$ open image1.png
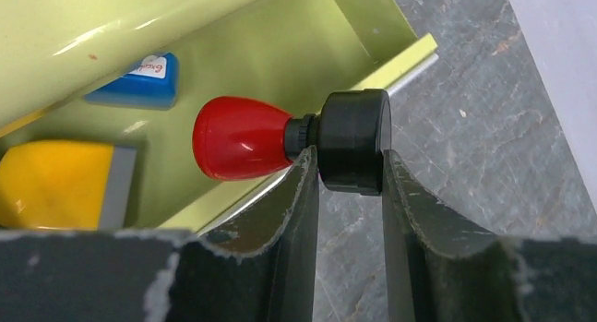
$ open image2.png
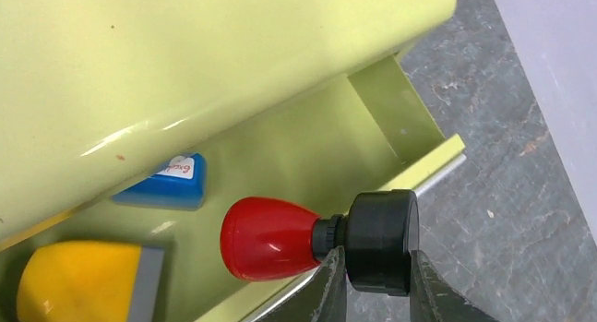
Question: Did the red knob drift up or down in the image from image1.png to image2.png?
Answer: down

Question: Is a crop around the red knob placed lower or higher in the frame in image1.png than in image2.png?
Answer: higher

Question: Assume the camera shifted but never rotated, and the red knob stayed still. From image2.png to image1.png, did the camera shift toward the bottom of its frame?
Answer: yes

